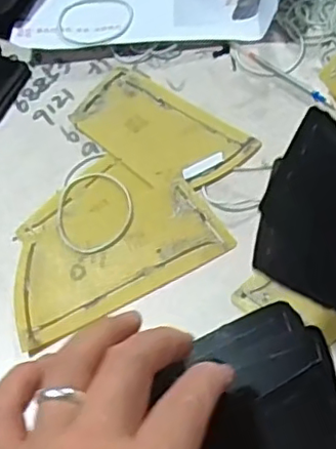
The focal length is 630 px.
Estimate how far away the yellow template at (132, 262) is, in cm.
36.1
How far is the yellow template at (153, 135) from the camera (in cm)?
39.9
